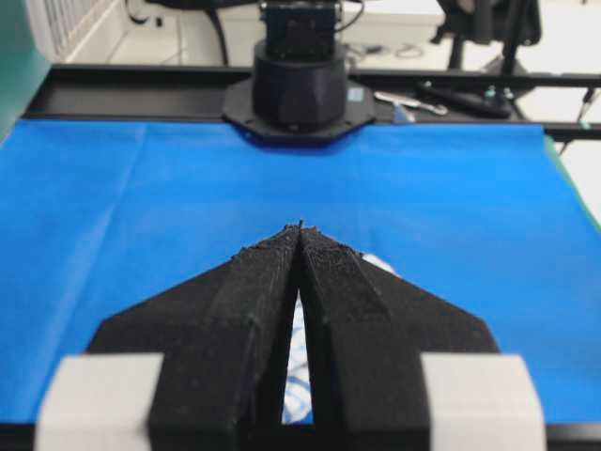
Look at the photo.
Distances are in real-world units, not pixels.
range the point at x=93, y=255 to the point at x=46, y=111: 15 in
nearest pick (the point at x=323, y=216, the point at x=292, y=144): The point at x=323, y=216
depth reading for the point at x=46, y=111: 34 in
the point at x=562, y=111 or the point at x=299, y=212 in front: The point at x=299, y=212
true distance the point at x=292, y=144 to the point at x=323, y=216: 7 in
